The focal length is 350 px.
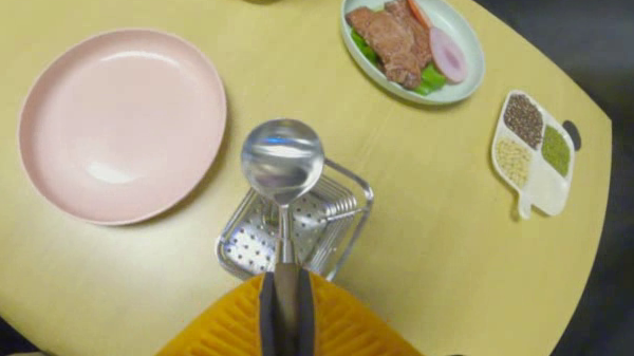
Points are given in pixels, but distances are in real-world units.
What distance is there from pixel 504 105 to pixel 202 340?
0.437m

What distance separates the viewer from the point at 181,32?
1.103ft

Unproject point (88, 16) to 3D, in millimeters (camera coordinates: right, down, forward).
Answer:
(-280, -221, 311)

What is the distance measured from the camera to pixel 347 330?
0.103 metres

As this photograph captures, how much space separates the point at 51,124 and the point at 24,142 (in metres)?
0.037

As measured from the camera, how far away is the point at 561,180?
1.253 feet

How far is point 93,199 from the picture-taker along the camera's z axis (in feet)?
0.871

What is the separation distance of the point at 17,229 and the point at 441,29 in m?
0.587

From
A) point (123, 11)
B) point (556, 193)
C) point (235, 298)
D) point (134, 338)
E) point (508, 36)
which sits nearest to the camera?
point (235, 298)

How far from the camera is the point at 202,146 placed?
0.298 m

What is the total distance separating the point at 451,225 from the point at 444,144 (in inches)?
4.16

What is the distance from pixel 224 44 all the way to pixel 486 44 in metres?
0.380

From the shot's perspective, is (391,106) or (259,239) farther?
(391,106)

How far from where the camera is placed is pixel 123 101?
29.6cm

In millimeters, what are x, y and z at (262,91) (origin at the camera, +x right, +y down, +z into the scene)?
(-56, -102, 344)

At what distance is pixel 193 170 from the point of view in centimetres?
28.7

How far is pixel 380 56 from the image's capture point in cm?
34.8

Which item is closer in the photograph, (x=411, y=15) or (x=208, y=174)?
(x=208, y=174)

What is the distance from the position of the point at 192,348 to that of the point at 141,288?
0.750 feet

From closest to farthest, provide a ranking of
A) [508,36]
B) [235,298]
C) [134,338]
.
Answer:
[235,298] → [134,338] → [508,36]

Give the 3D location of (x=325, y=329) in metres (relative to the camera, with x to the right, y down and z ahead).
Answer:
(0.004, 0.058, 0.105)

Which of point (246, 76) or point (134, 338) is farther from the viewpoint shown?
point (246, 76)

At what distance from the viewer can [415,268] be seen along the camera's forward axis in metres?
0.338
